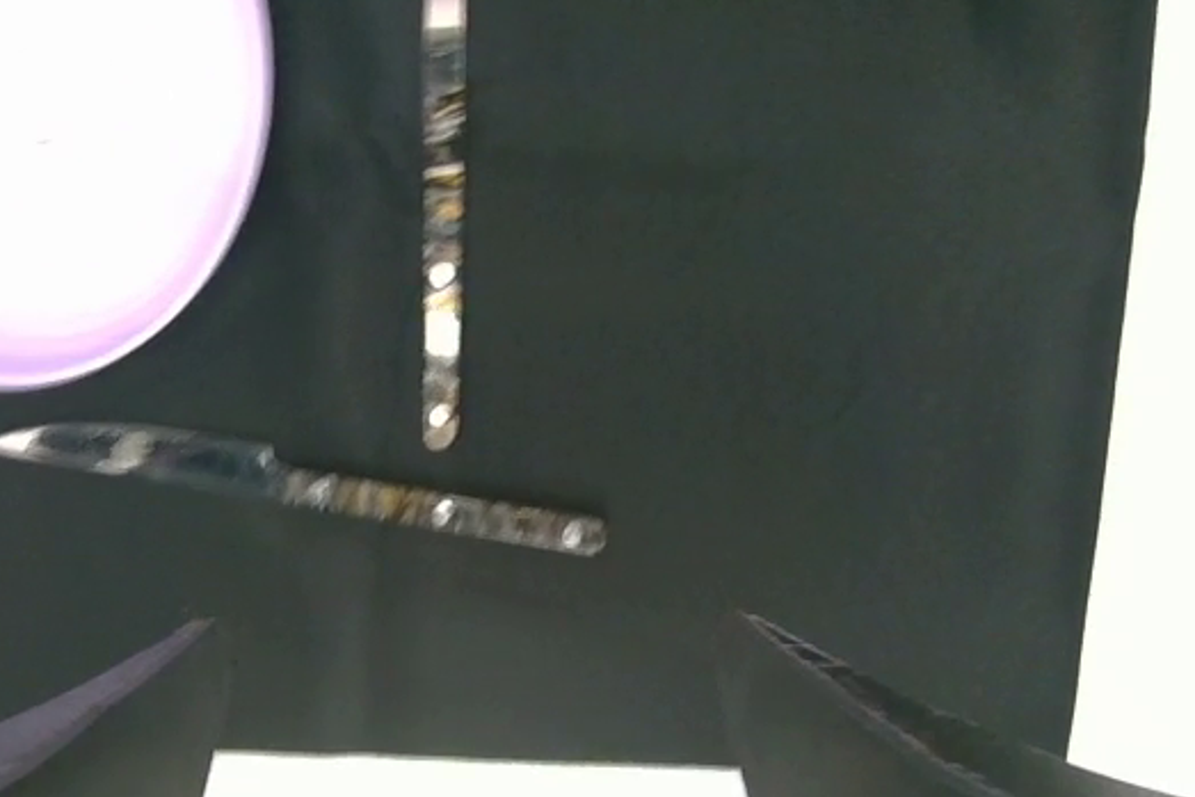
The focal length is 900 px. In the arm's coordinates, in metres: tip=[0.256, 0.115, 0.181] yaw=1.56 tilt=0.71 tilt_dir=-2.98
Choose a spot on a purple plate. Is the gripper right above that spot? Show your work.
Purple plate: at (5, 167)
Where the gripper would land: (545, 497)
Gap right in the image ≈ -0.189 m
Gap up in the image ≈ 0.115 m
Image right, in the arm's axes = (cos(yaw), sin(yaw)) = (cos(1.56), sin(1.56)) = (0.011, 1.000)
Image up, in the arm's axes = (-sin(yaw), cos(yaw)) = (-1.000, 0.011)
Move = gap right × image right + gap up × image up = -0.189 × (0.011, 1.000) + 0.115 × (-1.000, 0.011) = (-0.117, -0.188) m
Goal = tip + move = (0.256, 0.115) + (-0.117, -0.188) = (0.139, -0.073) m
Length of the move = √((-0.117)² + (-0.188)²) = 0.221 m
Lined up (within 0.02 m)? 0.221 ≥ 0.02, so no
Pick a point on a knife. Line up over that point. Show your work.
Knife: at (172, 455)
Where the gripper would land: (545, 497)
Gap right in the image ≈ -0.137 m
Gap up in the image ≈ 0.014 m
Image right, in the arm's axes = (cos(yaw), sin(yaw)) = (cos(1.56), sin(1.56)) = (0.011, 1.000)
Image up, in the arm's axes = (-sin(yaw), cos(yaw)) = (-1.000, 0.011)
Move = gap right × image right + gap up × image up = -0.137 × (0.011, 1.000) + 0.014 × (-1.000, 0.011) = (-0.016, -0.137) m
Goal = tip + move = (0.256, 0.115) + (-0.016, -0.137) = (0.240, -0.022) m
Length of the move = √((-0.016)² + (-0.137)²) = 0.138 m
Lined up before the move (within 0.02 m)? 0.138 ≥ 0.02, so no
